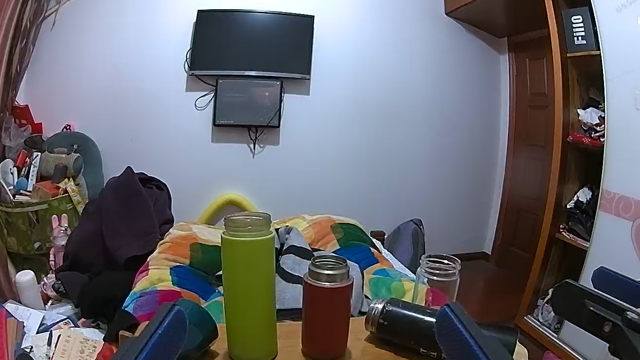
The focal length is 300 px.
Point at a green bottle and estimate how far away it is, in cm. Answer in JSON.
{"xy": [248, 238], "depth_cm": 30.5}
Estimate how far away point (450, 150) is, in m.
2.081
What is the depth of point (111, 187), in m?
0.857
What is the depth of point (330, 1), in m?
1.603
